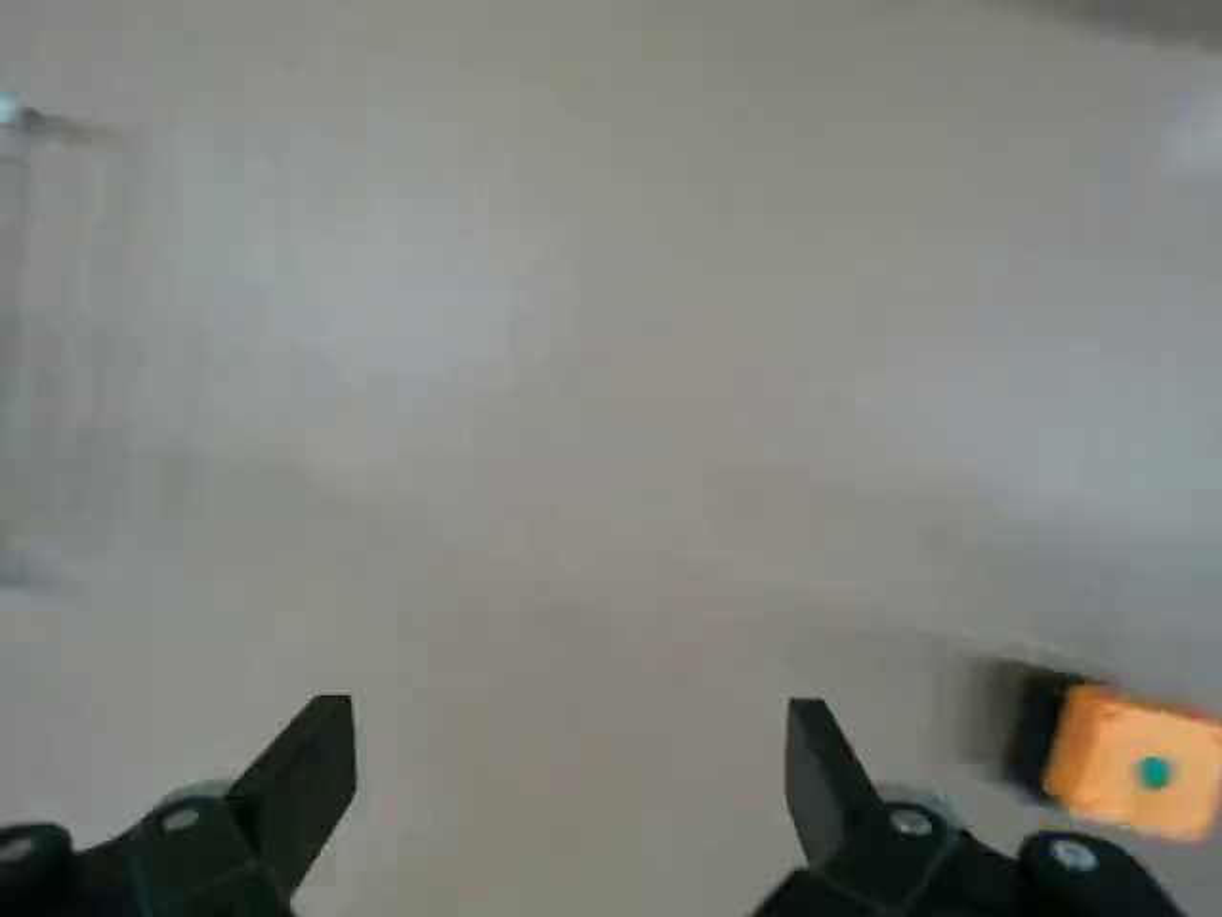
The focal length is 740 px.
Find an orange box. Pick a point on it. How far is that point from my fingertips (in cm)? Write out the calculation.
Where the fingertips would meet: at (575, 709), depth ≈ 15.6 cm
Orange box: at (1138, 765), depth ≈ 44.2 cm
Forward = object depth − fingertip depth = 44.2 − 15.6 = 28.6 cm
Right of the fingertips ≈ 32.4 cm
Down from the fingertips ≈ 12.8 cm
Straight-line distance = √(forward² + right² + down²) = √(28.6² + 32.4² + 12.8²) = 45.1 cm
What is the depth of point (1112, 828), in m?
0.52
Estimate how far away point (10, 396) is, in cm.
53.6
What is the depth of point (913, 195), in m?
0.49
